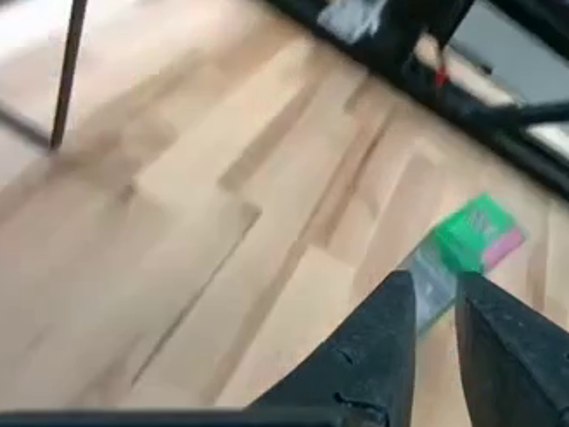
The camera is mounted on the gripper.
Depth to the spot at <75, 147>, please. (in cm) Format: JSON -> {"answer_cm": 42.1}
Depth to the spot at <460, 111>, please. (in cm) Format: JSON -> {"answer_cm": 62.9}
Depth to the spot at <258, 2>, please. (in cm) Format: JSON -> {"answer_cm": 64.5}
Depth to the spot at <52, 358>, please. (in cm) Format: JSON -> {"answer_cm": 32.7}
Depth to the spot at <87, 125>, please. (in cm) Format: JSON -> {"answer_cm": 43.8}
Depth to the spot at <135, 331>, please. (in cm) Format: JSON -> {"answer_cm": 35.3}
